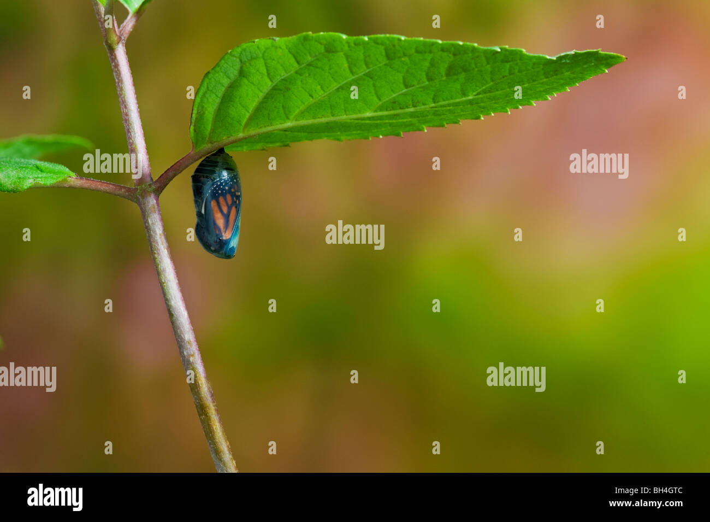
> What width must the gripper clear to close on the dark blue chrysalis shell in centimetres?
1.3
> What's the plant stem near (184, 334)'s width in centimetres?
0.4
> The large green leaf near (382, 78) from the plant stem near (184, 334), distance in centimetres?
7.7
> Give the true size of the dark blue chrysalis shell along its longest axis. I need it in centimetres.
2.9
